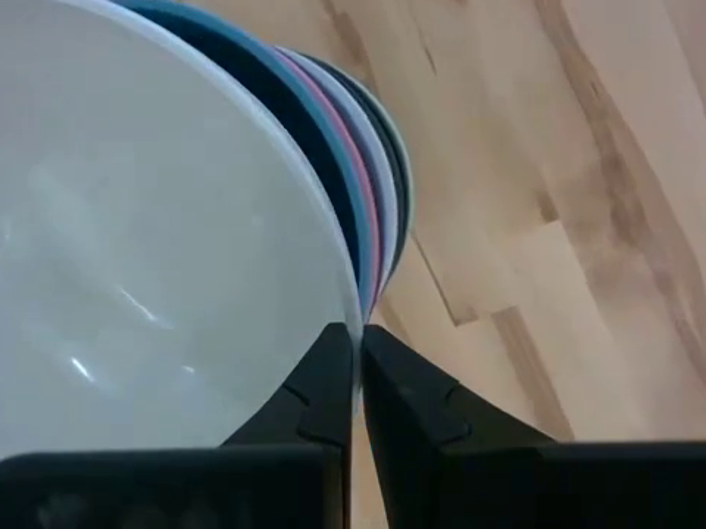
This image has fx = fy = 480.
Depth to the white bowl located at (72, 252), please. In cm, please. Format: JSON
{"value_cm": 14.3}
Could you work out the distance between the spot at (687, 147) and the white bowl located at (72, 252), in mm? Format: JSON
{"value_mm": 318}
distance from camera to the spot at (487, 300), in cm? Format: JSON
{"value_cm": 33.0}
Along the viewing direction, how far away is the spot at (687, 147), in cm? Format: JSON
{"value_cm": 28.4}
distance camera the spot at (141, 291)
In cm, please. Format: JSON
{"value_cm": 14.7}
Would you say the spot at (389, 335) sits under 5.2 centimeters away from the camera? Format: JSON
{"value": false}
